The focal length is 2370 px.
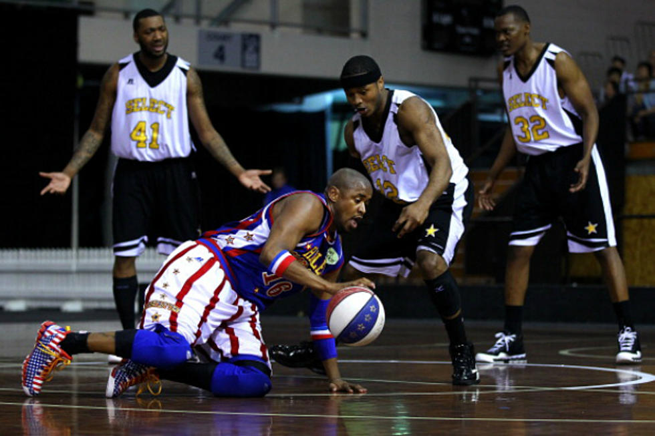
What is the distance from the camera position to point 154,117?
1587 centimetres

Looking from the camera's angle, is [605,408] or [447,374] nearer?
[605,408]

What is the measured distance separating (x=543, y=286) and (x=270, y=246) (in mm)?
16348

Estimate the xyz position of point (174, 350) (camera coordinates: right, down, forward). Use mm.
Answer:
(-719, 623, 11180)

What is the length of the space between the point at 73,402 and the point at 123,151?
5.05 meters

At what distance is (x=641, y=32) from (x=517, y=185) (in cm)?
1528

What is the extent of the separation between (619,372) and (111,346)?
4176mm

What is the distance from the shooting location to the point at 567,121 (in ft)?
53.0

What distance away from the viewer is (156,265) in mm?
33156

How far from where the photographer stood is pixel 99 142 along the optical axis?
16.4m

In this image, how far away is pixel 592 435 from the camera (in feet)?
28.5

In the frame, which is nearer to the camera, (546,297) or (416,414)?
(416,414)

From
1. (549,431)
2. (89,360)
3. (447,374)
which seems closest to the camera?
(549,431)

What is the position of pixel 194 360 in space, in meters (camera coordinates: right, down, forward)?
(-0.73, 0.78, 12.98)

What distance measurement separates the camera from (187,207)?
15984mm

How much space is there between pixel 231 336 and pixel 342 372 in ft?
7.28

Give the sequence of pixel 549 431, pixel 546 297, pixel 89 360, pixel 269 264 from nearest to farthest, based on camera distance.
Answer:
pixel 549 431
pixel 269 264
pixel 89 360
pixel 546 297

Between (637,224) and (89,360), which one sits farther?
(637,224)

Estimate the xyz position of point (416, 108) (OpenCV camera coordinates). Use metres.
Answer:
(0.48, -0.59, 12.85)

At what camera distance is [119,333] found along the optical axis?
36.7 feet

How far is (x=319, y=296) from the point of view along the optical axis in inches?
480

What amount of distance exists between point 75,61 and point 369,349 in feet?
57.0

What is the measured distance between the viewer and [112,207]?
15977 millimetres
